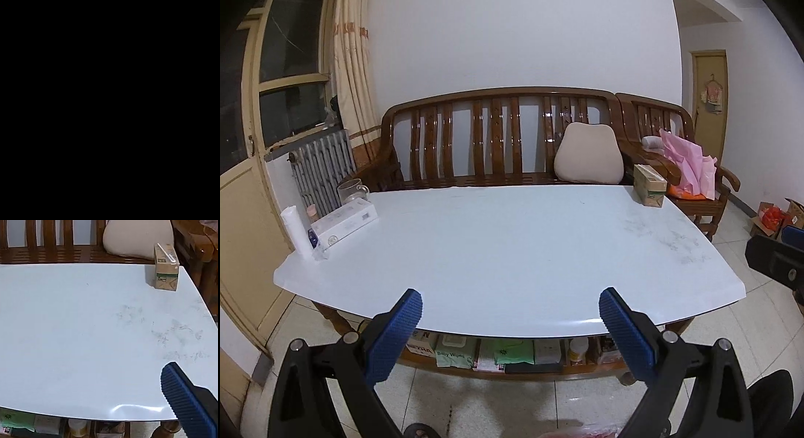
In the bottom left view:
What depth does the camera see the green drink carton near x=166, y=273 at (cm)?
51 centimetres.
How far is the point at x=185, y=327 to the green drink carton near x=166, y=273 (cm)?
15 centimetres.
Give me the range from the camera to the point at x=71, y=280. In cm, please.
58 centimetres.
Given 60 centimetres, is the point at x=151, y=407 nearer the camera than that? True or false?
True.
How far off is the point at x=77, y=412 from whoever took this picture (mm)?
304 millimetres.
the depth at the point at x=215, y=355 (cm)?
39 centimetres.
